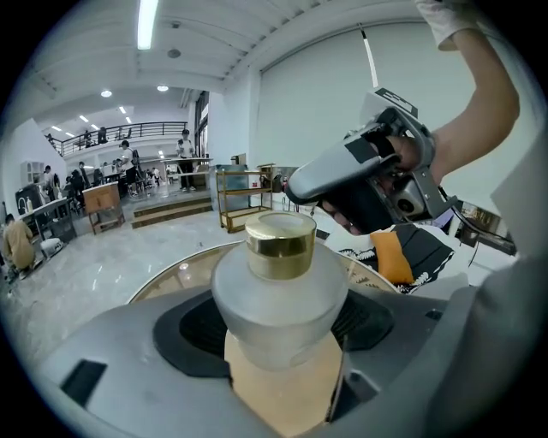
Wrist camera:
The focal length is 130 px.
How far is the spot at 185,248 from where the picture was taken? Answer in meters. Roughly 1.057 meters from the viewpoint.
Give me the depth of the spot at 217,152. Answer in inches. I'd estimate 108.6 inches.
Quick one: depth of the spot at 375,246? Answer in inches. 26.1 inches from the camera.
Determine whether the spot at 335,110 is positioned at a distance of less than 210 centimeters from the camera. yep
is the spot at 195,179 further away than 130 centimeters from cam yep
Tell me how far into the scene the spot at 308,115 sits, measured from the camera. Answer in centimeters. Its depth is about 127.1 centimeters.
